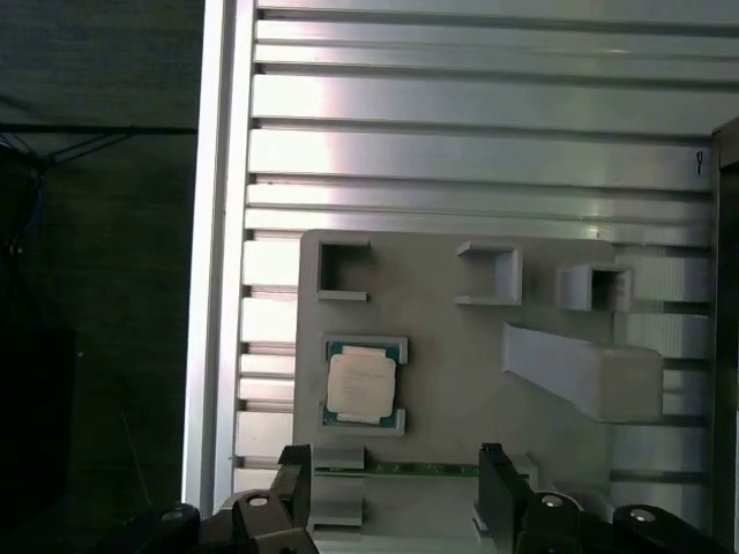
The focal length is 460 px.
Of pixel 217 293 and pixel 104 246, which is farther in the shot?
pixel 104 246

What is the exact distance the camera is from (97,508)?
114.4 cm

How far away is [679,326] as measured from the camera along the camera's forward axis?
320 millimetres

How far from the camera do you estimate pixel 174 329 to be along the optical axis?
1163 mm

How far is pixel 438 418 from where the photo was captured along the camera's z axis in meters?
0.31

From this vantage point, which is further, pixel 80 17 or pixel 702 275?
pixel 80 17

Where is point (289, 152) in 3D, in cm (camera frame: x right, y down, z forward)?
(-5.5, -9.1, 32.5)

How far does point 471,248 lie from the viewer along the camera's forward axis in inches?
11.01

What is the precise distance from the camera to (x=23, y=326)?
114.9 centimetres

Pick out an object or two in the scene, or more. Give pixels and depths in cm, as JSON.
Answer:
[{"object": "block", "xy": [631, 384], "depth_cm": 17.3}]

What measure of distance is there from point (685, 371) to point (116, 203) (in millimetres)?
1260

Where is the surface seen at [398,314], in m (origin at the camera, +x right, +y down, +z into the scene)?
(0.022, 0.022, 0.313)

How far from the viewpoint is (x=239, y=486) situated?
317 millimetres

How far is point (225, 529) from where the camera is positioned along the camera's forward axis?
0.10 metres

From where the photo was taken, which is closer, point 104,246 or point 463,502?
point 463,502

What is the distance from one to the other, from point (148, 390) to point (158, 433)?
0.11 meters

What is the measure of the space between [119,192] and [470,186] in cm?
113.3

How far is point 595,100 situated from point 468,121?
0.09 metres
